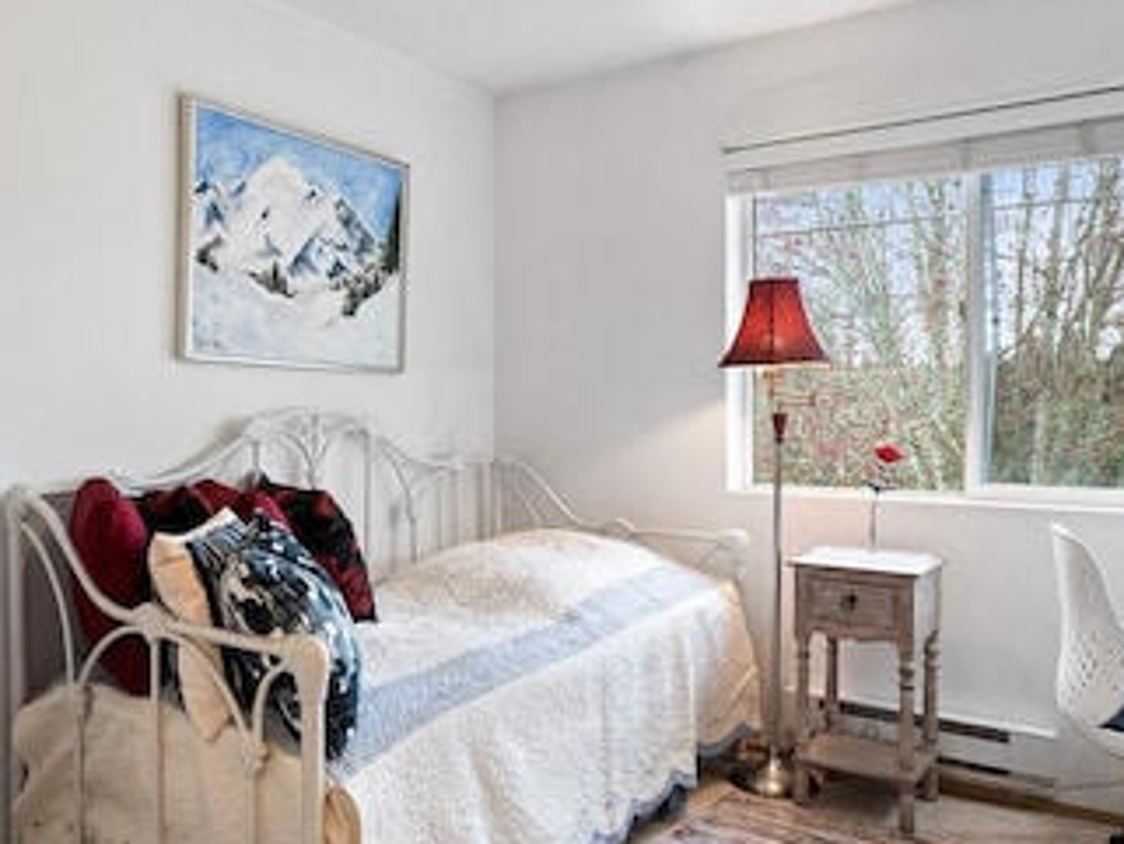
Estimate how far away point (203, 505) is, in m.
2.539
